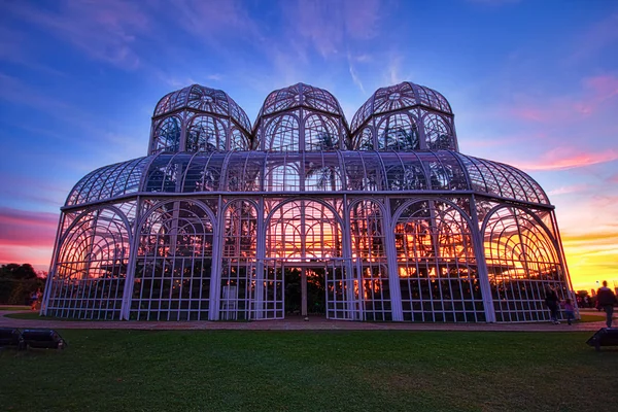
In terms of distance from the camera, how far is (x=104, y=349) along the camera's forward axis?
35.8ft

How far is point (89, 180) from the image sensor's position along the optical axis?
76.9 ft

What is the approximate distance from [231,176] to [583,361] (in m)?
19.1

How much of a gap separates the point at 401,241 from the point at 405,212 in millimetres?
1906

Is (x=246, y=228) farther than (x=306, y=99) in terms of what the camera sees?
No

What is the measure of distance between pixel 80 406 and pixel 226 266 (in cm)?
1341

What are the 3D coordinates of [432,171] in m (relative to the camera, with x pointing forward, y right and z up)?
(21.33, 8.30, 2.33)

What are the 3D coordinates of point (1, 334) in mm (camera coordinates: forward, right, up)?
(10648, -10352, -4318)

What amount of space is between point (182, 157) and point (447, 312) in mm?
20238

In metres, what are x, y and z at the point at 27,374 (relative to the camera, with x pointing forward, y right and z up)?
(8.20, -7.31, -4.37)

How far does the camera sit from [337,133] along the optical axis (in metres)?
33.0

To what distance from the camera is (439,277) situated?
18.9 metres

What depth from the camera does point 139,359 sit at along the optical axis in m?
9.64

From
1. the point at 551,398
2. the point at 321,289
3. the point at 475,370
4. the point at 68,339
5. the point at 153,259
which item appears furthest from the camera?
the point at 321,289

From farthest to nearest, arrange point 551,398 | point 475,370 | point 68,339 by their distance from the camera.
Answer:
1. point 68,339
2. point 475,370
3. point 551,398

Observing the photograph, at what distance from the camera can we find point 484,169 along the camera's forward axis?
21.8m

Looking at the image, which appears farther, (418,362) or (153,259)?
(153,259)

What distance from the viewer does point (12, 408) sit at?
240 inches

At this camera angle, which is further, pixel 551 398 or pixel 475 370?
pixel 475 370

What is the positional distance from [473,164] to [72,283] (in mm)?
28318

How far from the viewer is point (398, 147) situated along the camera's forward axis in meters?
30.6

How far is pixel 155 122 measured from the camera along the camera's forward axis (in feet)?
105

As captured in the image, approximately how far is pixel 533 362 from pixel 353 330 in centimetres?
668
